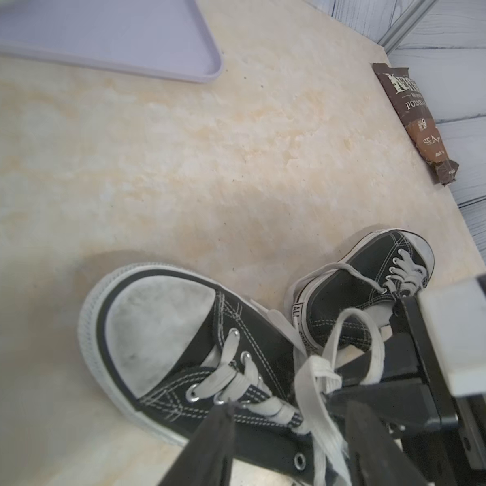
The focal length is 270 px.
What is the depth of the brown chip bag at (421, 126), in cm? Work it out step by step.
True span ≈ 27.4 cm
Edges: (389, 66), (451, 181)
Apparent span = √((451 − 389)² + (181 − 66)²) = 131 px
Depth = focal length × true span / apparent span = 270 × 27.4 / 131 = 56.5 cm
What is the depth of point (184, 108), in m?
0.244
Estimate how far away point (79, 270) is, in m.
0.160
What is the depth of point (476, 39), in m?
0.591
